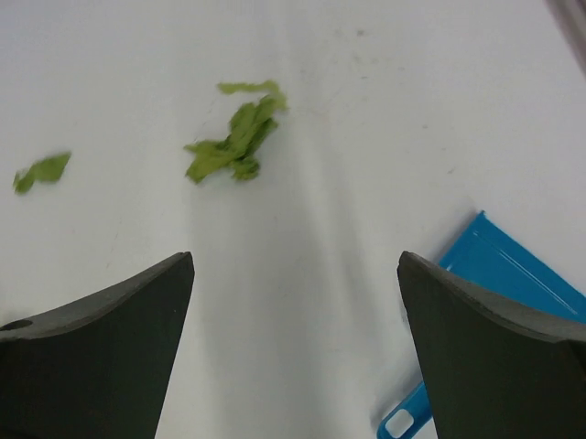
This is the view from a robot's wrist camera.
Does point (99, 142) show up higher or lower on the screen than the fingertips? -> In the photo, point (99, 142) appears higher than the fingertips.
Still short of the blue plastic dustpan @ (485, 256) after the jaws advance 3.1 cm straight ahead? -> yes
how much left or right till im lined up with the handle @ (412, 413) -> Just about 0.092 m to the right.
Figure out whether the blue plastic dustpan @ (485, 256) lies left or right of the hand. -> It's right for the blue plastic dustpan @ (485, 256).
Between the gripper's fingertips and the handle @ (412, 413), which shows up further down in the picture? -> The handle @ (412, 413) is further down in the picture.
